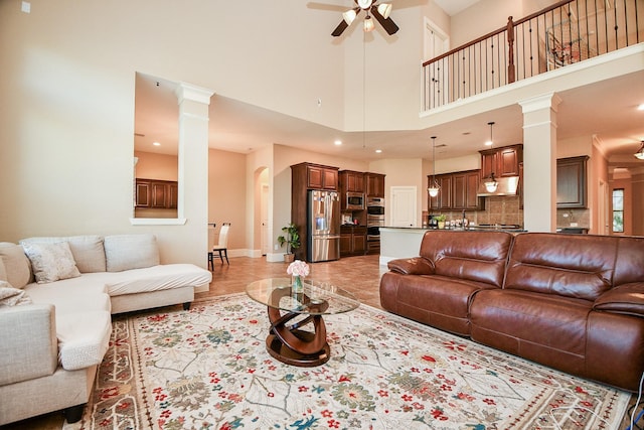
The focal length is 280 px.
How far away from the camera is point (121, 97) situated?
149 inches

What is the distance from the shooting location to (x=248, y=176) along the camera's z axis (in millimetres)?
8641

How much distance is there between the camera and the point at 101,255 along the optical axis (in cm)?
336

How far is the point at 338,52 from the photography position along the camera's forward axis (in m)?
6.48

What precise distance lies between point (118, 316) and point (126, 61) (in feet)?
10.8

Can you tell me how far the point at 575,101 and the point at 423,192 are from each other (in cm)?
476

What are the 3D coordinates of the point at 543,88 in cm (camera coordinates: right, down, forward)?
(341, -195, 435)

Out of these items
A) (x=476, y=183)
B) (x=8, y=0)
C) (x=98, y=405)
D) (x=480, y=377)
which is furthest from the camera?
(x=476, y=183)

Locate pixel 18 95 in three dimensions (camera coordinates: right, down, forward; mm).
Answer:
(-3477, -1372, 3242)

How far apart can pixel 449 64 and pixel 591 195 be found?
13.9 ft

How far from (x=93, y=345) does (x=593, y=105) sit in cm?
697

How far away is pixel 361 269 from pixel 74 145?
17.3 ft

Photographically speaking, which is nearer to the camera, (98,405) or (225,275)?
(98,405)

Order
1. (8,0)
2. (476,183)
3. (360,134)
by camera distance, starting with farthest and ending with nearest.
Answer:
1. (476,183)
2. (360,134)
3. (8,0)

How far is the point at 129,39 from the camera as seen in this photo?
3.84 metres

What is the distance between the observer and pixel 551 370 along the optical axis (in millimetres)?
2094

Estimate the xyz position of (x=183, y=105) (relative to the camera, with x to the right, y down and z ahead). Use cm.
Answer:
(-207, -164, 423)

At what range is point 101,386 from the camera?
183 cm

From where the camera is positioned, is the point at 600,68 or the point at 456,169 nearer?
the point at 600,68

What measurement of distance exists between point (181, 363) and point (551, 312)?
2.77 m

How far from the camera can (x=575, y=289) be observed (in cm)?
240

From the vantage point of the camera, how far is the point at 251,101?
496cm

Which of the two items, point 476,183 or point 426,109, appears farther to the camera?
point 476,183
